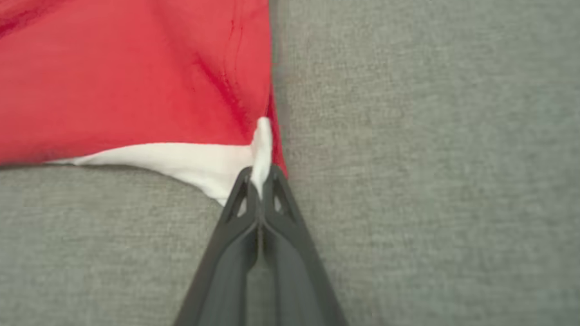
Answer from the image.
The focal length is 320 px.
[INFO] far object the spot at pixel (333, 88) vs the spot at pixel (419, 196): The spot at pixel (333, 88)
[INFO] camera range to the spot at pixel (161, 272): 0.095 meters
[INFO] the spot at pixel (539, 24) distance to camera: 0.120 meters
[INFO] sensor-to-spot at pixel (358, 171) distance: 0.101 meters
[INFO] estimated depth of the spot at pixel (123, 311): 0.091 meters
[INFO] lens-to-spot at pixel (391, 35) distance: 0.129 meters
